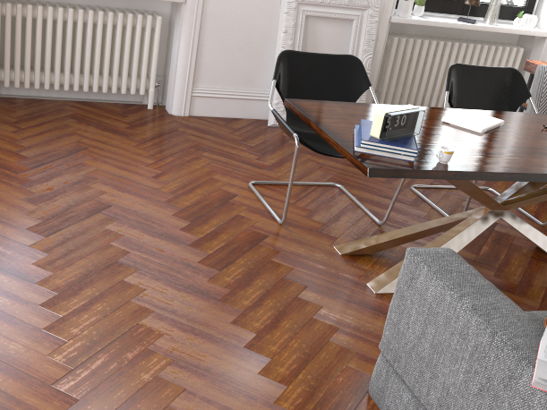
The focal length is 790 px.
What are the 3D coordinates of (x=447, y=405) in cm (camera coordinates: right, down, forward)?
(58, 67, 267)

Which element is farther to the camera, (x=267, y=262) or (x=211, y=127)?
(x=211, y=127)

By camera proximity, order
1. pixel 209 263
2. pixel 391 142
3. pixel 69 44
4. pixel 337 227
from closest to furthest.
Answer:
pixel 391 142, pixel 209 263, pixel 337 227, pixel 69 44

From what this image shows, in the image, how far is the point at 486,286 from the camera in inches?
107

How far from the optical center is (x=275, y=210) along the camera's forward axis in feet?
15.6

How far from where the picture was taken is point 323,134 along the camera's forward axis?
3.77 m

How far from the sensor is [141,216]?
4.38m

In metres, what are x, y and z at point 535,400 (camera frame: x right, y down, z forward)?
(0.74, 0.55, 2.28)

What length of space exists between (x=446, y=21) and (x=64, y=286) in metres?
4.38

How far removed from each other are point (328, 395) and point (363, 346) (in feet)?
1.45

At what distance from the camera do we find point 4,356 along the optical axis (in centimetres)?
295

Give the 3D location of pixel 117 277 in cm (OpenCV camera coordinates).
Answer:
(-73, 34, 368)

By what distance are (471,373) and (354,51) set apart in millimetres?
4262

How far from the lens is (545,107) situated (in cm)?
561

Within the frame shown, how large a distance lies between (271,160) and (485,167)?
2.18m

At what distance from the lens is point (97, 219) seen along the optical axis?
4.22m

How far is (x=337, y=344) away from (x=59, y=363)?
121 cm

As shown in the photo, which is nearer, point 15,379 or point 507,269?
point 15,379

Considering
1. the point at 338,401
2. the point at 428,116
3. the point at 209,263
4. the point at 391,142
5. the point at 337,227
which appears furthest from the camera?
the point at 337,227

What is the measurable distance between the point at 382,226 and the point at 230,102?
2057 millimetres

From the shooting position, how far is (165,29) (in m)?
6.32

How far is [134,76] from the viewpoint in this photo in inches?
241

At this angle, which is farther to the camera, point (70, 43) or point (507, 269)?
point (70, 43)
